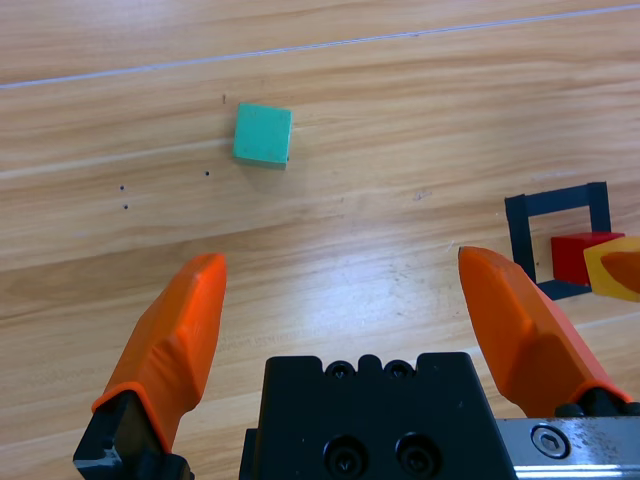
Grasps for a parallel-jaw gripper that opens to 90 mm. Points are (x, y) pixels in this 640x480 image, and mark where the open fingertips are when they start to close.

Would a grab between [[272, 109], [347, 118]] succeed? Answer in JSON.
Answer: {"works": false, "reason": "finger_hits_object"}

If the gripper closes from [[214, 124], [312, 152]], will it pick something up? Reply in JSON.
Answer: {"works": true}

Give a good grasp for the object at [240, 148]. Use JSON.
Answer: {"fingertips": [[225, 136], [302, 147]]}

